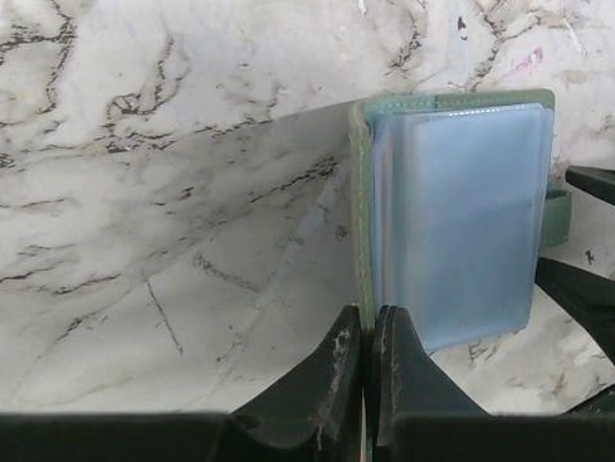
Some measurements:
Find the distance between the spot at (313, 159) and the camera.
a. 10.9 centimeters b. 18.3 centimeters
b
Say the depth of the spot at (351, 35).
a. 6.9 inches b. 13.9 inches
a
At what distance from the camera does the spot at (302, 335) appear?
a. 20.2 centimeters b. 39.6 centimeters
a
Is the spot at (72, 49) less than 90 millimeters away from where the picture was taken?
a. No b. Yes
a
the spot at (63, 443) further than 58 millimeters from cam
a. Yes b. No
b
